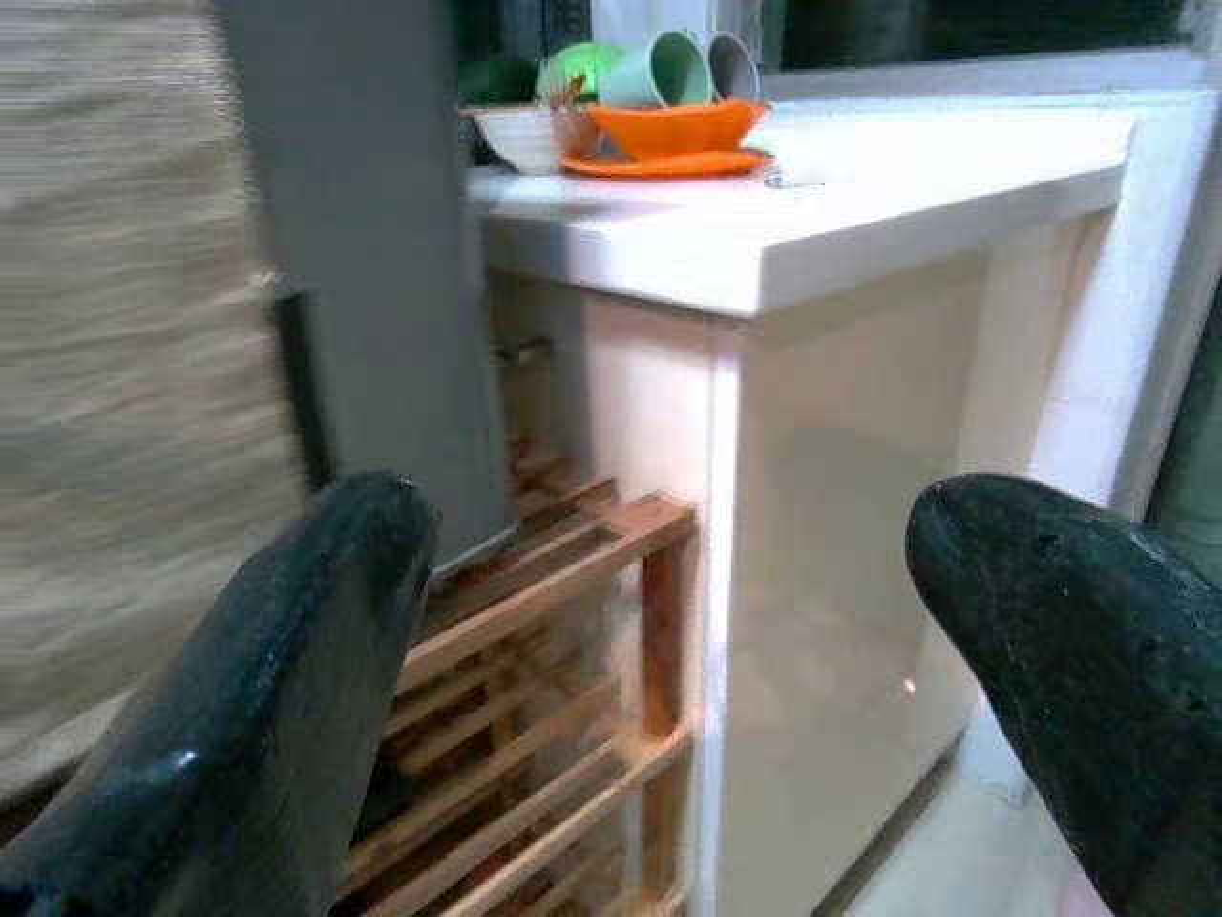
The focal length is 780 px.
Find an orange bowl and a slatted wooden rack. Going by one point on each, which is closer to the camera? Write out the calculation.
Orange bowl: at (684, 128), depth ≈ 74.3 cm
Slatted wooden rack: at (485, 677), depth ≈ 52.2 cm
Comparison: 52.2 < 74.3
Answer: slatted wooden rack
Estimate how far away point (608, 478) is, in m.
0.495
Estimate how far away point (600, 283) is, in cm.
43.1
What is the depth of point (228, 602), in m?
0.068
